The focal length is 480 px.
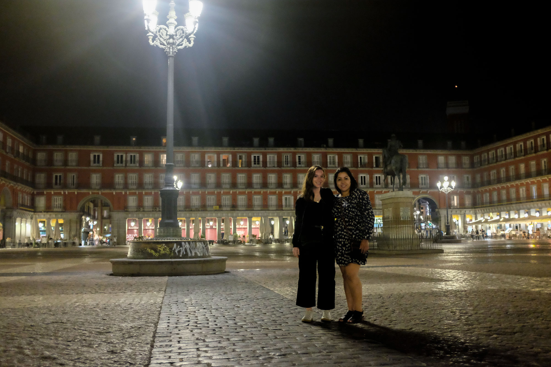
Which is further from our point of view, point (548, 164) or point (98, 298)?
point (548, 164)

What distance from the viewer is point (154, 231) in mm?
50250

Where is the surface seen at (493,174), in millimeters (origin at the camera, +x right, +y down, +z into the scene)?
(25286, -992, 55188)

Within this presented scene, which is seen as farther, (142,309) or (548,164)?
(548,164)

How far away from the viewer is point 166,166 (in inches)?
495

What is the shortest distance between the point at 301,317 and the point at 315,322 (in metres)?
0.28

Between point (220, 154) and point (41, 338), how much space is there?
51.9m

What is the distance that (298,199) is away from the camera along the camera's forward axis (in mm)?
4734

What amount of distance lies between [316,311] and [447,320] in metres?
1.41

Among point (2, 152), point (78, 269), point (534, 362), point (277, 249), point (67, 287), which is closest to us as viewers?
point (534, 362)

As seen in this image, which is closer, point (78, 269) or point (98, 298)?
point (98, 298)

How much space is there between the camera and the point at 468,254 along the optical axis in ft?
58.1

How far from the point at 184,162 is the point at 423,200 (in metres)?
29.1

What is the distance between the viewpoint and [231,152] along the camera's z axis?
55.8 m

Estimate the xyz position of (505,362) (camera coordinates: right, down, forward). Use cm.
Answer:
(155, 120, 319)

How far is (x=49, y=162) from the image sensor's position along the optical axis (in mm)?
51469

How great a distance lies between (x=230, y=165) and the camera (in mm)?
55438

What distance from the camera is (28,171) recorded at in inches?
1953

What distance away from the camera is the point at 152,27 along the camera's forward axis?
1243 centimetres

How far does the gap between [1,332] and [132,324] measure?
114 centimetres

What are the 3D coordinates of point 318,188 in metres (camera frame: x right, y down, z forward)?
(0.43, 0.05, 4.67)

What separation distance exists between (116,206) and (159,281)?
151 feet

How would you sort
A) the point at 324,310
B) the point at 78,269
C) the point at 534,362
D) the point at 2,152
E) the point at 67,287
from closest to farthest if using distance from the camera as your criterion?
the point at 534,362
the point at 324,310
the point at 67,287
the point at 78,269
the point at 2,152
